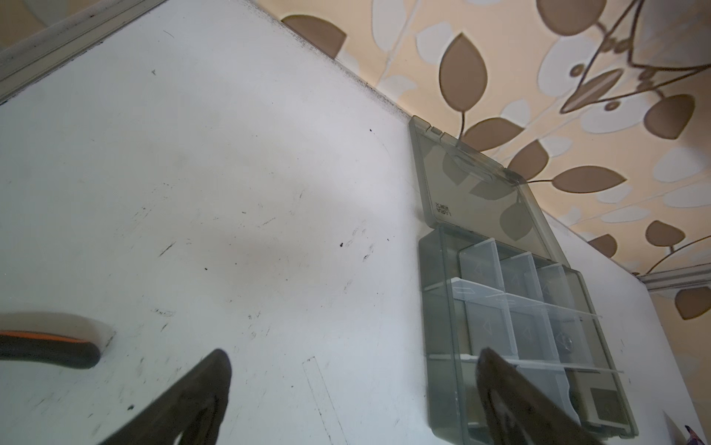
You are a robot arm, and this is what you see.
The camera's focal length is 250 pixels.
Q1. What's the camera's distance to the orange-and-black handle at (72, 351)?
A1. Its depth is about 14.4 cm.

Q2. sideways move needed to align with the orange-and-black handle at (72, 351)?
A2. 16.4 cm left or so.

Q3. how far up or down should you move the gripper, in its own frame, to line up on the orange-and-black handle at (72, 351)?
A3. Move the gripper 3.9 cm down.

